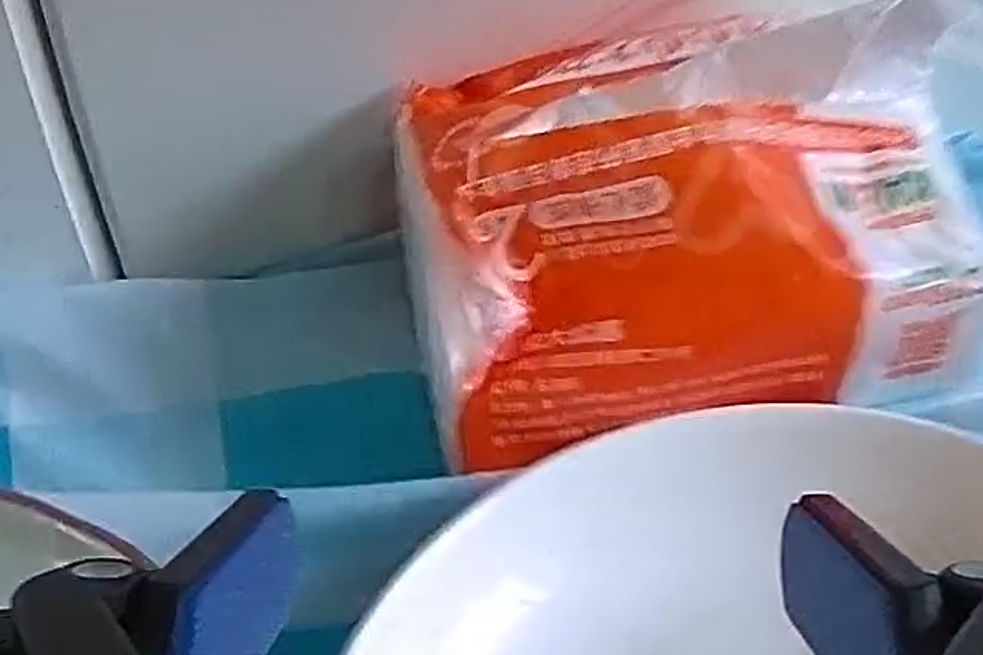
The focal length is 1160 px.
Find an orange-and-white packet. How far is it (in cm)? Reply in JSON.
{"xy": [738, 210], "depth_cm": 21.1}
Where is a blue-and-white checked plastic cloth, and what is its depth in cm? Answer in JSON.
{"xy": [127, 405], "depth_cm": 24.0}
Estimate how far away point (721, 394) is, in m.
0.223
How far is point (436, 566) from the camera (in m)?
0.191
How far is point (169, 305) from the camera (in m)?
0.259
